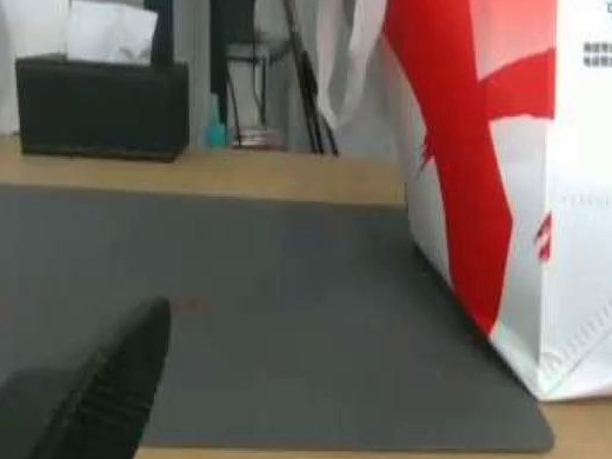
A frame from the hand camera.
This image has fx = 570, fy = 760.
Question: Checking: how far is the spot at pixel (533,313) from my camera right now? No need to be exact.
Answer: 32 centimetres

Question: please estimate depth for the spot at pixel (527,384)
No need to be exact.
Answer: 33 centimetres

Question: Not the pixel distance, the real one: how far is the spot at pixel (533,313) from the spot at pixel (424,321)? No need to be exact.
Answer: 10 centimetres

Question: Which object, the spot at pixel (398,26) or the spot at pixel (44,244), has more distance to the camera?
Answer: The spot at pixel (44,244)

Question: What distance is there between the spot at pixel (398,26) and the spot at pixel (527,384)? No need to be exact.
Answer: 19 centimetres

